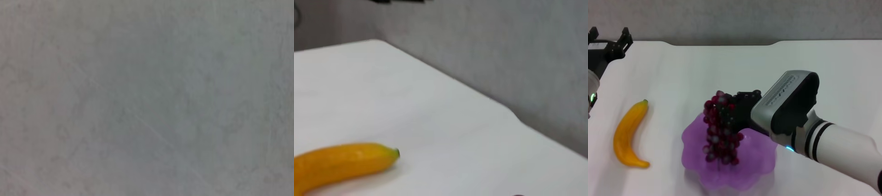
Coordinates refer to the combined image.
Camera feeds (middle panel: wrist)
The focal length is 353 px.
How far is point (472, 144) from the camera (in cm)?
54.2
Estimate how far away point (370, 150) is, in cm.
44.1
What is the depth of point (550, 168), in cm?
51.3
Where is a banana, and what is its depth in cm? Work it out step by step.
Location: (325, 167)
Edge pixels: (318, 149), (329, 184)
Size in the image = √((329 - 318)² + (184 - 149)²) = 37 px
Physical size ≈ 4.2 cm
Depth = focal length · physical size / size in the image = 353 · 4.2 / 37 = 40.1 cm
